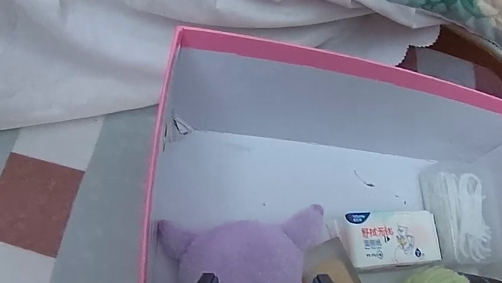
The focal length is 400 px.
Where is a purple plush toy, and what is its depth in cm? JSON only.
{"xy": [243, 267], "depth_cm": 23.8}
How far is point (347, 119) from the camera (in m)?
0.29
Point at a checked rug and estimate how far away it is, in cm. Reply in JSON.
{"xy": [34, 203], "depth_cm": 25.9}
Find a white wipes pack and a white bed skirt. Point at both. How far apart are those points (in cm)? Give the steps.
White wipes pack: at (393, 238), depth: about 28.9 cm
White bed skirt: at (17, 47), depth: about 22.6 cm
Difference across the image: about 29.8 cm
Depth difference = 28.9 - 22.6 = 6.3 cm
Distance = sqrt(difference across the image^2 + depth difference^2) = sqrt(29.8^2 + 6.3^2) = 30.5 cm
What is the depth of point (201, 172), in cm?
29.2
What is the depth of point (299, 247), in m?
0.26
